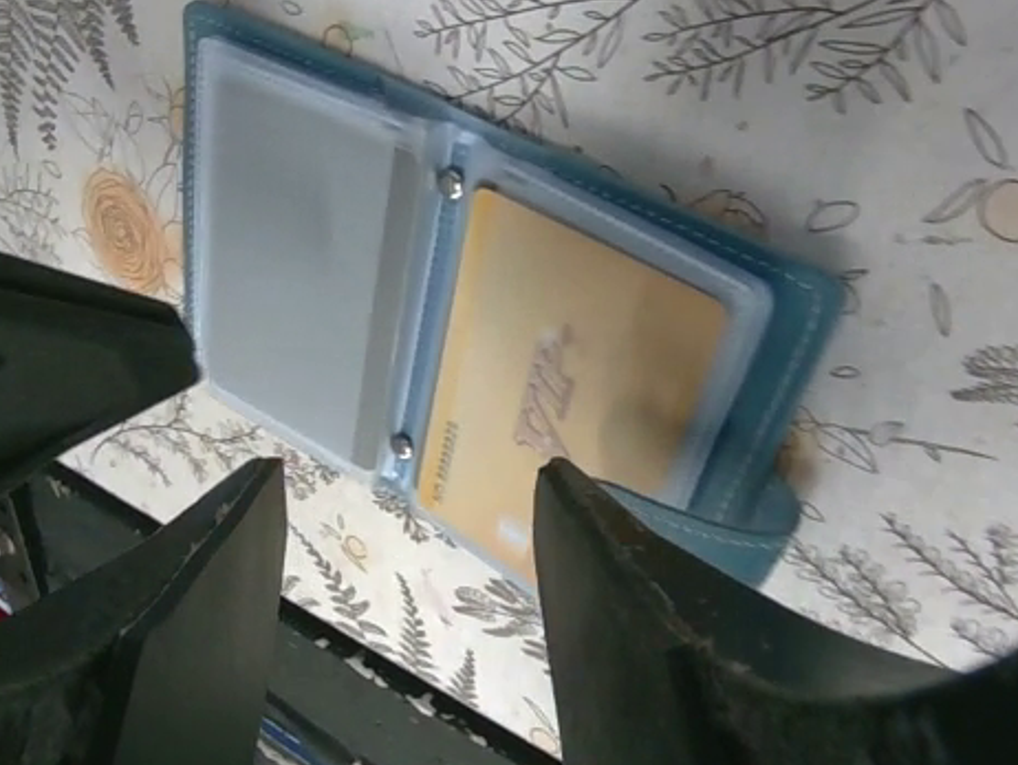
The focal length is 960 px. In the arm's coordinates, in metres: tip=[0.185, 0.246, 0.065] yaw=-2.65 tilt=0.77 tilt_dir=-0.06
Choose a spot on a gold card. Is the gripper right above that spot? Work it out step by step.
Gold card: at (580, 338)
Where the gripper would land: (576, 356)
Offset right in the image ≈ 0.000 m
Offset up in the image ≈ 0.004 m
Image right, in the arm's axes = (cos(yaw), sin(yaw)) = (cos(-2.65), sin(-2.65)) = (-0.882, -0.472)
Image up, in the arm's axes = (-sin(yaw), cos(yaw)) = (0.472, -0.882)
Move = offset right × image right + offset up × image up = 0.000 × (-0.882, -0.472) + 0.004 × (0.472, -0.882) = (0.002, -0.004) m
Goal = tip + move = (0.185, 0.246) + (0.002, -0.004) = (0.187, 0.242) m
Distance to move = √(0.002² + (-0.004)²) = 0.004 m
Lined up (within 0.02 m)? 0.004 < 0.02, so yes
